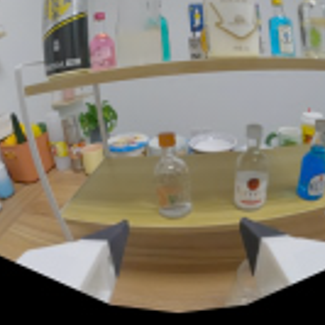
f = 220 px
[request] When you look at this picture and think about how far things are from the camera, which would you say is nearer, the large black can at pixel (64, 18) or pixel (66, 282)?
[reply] pixel (66, 282)
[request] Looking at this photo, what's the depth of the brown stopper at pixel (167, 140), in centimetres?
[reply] approx. 21.8 centimetres
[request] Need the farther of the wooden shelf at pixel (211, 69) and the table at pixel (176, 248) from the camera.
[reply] the table
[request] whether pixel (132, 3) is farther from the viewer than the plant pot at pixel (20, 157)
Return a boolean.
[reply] false
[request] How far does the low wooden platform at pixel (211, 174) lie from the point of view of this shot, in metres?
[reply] approx. 0.325 metres
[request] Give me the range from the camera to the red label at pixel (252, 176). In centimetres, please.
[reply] approx. 21.2 centimetres
